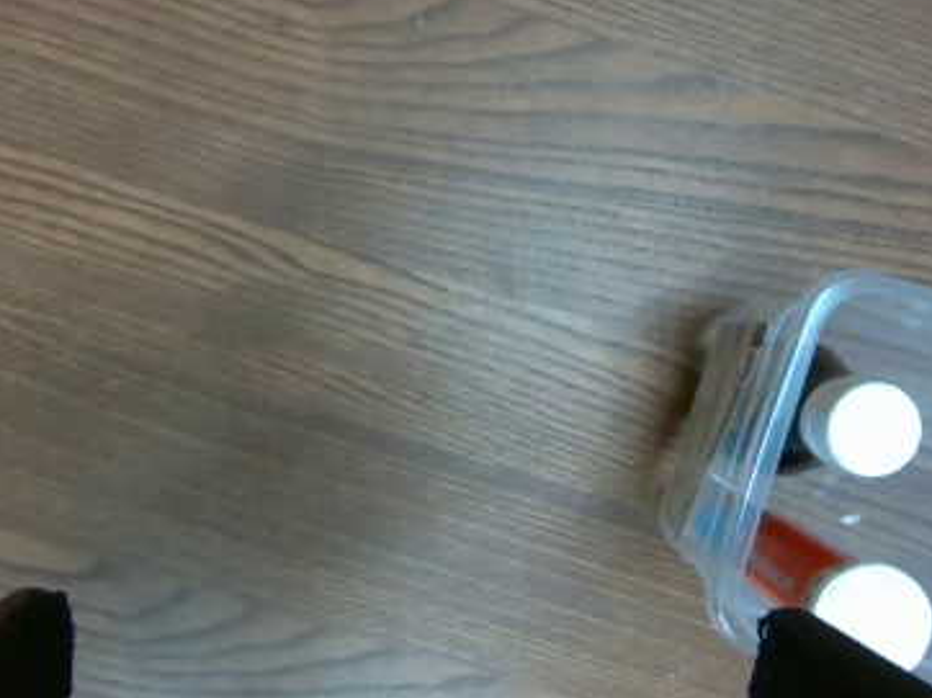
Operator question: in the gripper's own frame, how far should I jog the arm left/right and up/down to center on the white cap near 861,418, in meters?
0.140 m to the right, 0.062 m down
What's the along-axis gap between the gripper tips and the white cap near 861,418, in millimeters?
About 150 mm
